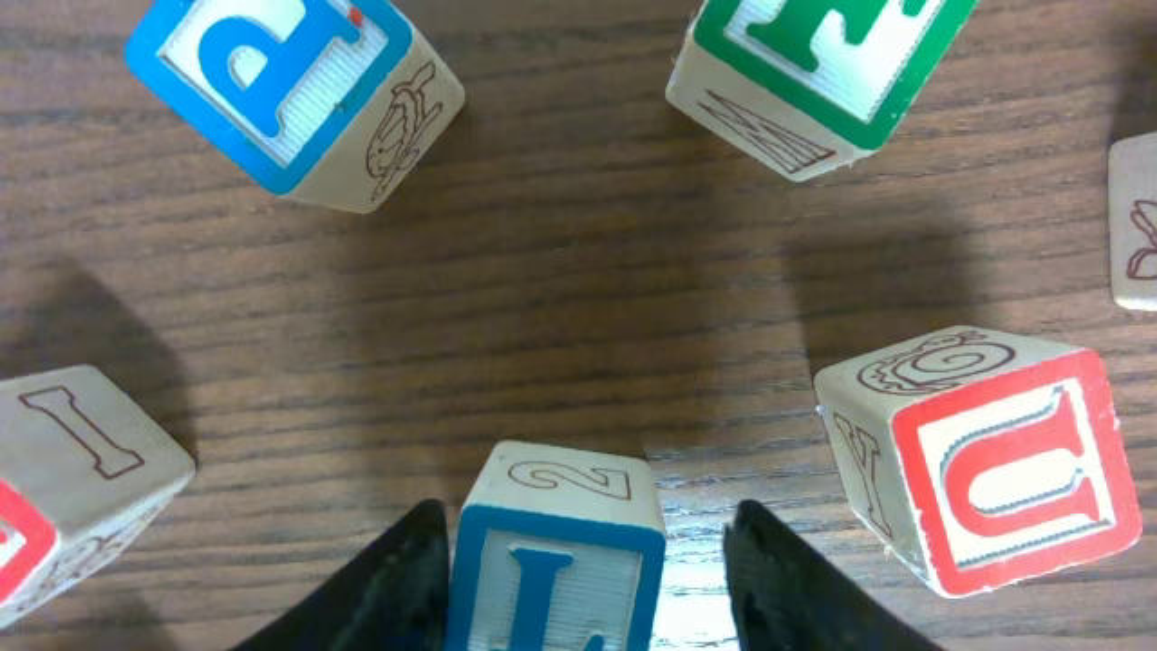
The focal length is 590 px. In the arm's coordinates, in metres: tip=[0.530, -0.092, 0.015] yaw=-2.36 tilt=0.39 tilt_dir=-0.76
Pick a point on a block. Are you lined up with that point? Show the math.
Block: pixel (969, 416)
Where the gripper would land: (576, 533)
Offset right in the picture ≈ 0.054 m
Offset up in the picture ≈ 0.023 m
Picture right, in the arm's axes = (cos(yaw), sin(yaw)) = (cos(-2.36), sin(-2.36)) = (-0.710, -0.704)
Picture up, in the arm's axes = (-sin(yaw), cos(yaw)) = (0.704, -0.710)
Move = offset right × picture right + offset up × picture up = 0.054 × (-0.710, -0.704) + 0.023 × (0.704, -0.710) = (-0.022, -0.054) m
Goal = tip + move = (0.530, -0.092) + (-0.022, -0.054) = (0.508, -0.146) m
Distance to move = √((-0.022)² + (-0.054)²) = 0.058 m
Lined up (within 0.02 m)? 0.058 ≥ 0.02, so no
